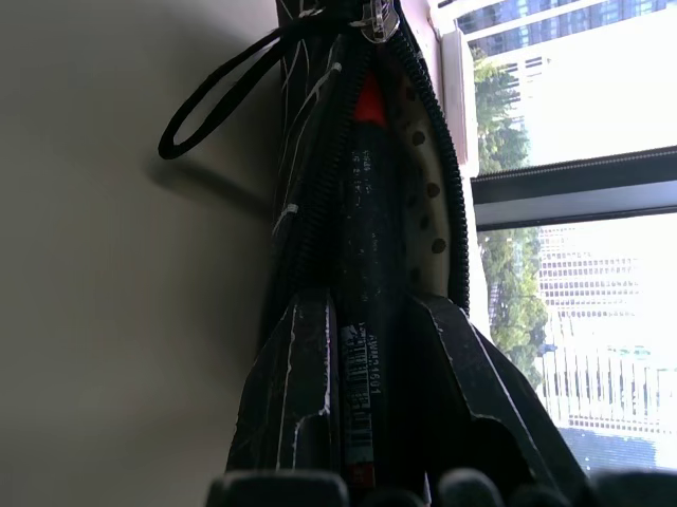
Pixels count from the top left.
<question>Please determine whether point (206,38) is closer to the camera than the red marker at (366,211).</question>
<answer>no</answer>
<question>is point (219,204) nearer to camera compared to point (365,277)</question>
<answer>no</answer>
<question>I'm trying to figure out if point (475,395) or point (370,295) is closer to the camera. Which?</question>
<answer>point (475,395)</answer>
<question>I want to know how far point (386,308) is from the camera.</question>
<answer>approximately 3.3 inches</answer>
<question>How far from the camera would you say point (299,283) is?</question>
<answer>approximately 3.8 inches</answer>
<question>What distance is there between point (206,38) and the red marker at (366,211)?</question>
<answer>approximately 4.6 inches</answer>
